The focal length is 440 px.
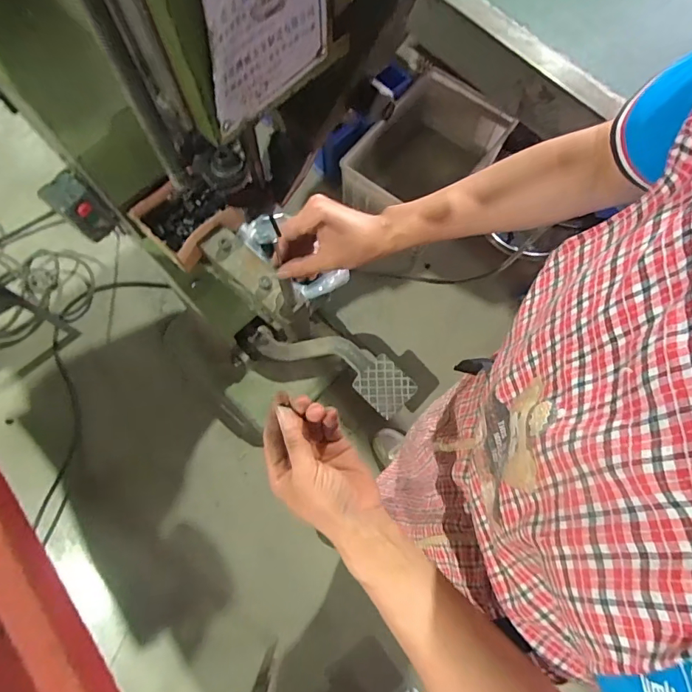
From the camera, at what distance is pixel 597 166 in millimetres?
378

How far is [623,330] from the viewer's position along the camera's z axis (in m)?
0.221

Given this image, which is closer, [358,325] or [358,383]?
[358,383]

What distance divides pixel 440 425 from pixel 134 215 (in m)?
0.495

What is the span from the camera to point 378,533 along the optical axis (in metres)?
0.343

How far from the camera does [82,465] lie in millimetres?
1300

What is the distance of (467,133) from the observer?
1.622 m

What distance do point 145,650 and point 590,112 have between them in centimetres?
157.9

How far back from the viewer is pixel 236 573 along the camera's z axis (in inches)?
50.75

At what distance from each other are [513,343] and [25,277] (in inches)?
65.78

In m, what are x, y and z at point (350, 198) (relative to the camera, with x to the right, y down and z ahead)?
(0.016, -0.481, 1.429)

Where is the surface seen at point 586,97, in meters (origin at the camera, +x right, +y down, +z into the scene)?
(0.384, -0.396, 0.697)

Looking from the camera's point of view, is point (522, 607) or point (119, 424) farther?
point (119, 424)

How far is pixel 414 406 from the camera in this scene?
4.556ft

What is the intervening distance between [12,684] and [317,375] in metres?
0.923

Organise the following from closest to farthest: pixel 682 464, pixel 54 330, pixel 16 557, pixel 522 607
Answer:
pixel 682 464
pixel 522 607
pixel 16 557
pixel 54 330

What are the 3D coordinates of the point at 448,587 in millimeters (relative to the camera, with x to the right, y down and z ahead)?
(80, 187, 339)

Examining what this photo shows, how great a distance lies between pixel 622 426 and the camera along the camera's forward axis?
0.195 m

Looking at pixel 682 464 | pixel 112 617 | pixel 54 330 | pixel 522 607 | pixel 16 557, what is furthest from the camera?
pixel 54 330

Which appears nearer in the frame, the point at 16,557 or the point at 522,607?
the point at 522,607

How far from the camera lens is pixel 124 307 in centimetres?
146.6

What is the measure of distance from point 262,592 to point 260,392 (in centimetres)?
58.2

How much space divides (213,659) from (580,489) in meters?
1.347
